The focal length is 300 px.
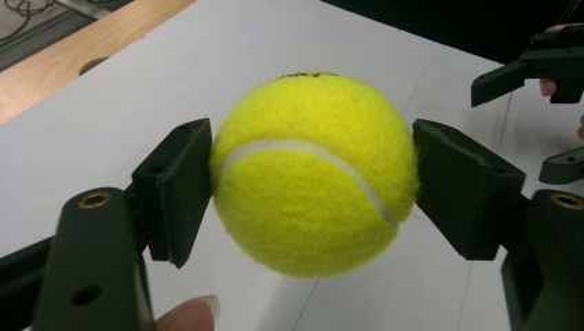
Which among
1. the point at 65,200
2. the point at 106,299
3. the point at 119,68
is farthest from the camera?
the point at 119,68

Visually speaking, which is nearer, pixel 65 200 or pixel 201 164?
pixel 201 164

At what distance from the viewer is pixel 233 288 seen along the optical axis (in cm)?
19.7

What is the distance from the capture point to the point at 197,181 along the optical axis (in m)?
0.087

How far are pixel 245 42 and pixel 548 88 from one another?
295 mm

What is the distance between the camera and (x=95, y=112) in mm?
276

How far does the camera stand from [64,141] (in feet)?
0.834

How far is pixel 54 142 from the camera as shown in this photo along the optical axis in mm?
253

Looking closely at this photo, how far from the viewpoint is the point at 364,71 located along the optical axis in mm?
337

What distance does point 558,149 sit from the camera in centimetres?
28.6

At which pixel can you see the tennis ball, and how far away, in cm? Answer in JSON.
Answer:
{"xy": [313, 173], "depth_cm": 6.5}

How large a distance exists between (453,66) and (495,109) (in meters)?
0.072

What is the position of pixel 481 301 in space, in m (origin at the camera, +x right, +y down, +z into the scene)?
(0.130, 0.093, 0.203)

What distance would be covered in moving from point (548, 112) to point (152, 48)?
438 mm

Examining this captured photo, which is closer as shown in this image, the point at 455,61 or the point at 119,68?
the point at 119,68

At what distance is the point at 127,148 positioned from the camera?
0.834 feet

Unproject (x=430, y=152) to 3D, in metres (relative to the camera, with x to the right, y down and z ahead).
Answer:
(0.042, -0.004, 0.090)

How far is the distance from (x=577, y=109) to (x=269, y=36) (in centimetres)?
35.1
